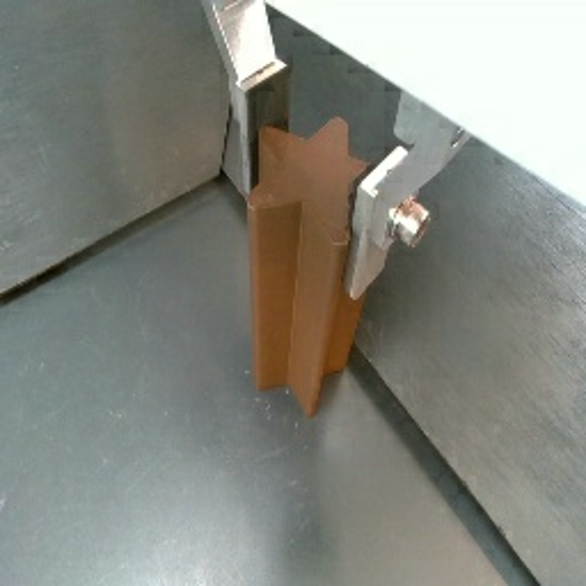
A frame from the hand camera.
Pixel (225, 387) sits 7.8 in from the camera.
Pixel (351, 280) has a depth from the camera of 5.1 in.
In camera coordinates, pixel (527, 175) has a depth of 6.6 in.
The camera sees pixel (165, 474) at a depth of 6.9 in.
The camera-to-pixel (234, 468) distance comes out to 7.0 in.
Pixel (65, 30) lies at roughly 8.4 in from the camera.
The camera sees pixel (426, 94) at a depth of 2.9 in.
